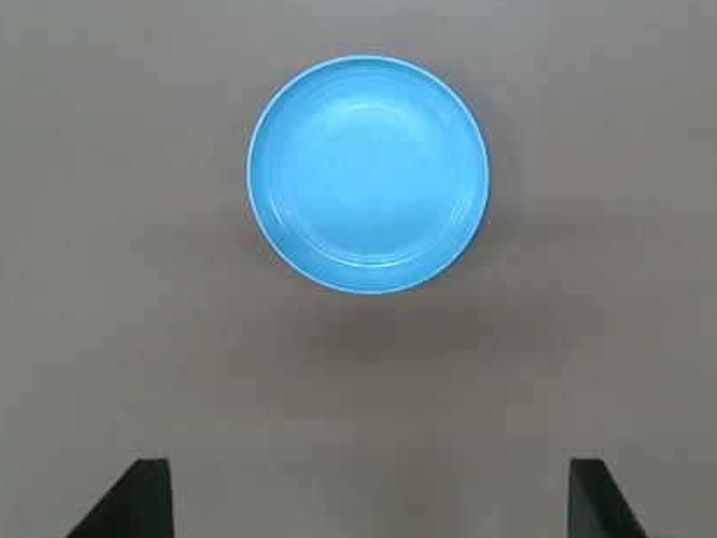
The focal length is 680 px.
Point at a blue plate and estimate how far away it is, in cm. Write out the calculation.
Location: (368, 171)
Edges: (247, 174), (488, 174)
Size in pixels = 488 − 247 = 241 px
Physical size ≈ 19.5 cm
Depth = focal length × physical size ÷ size in pixels = 680 × 19.5 ÷ 241 = 55.0 cm
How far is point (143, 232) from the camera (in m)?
0.584
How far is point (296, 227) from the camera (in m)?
0.569
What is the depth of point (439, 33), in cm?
54.5
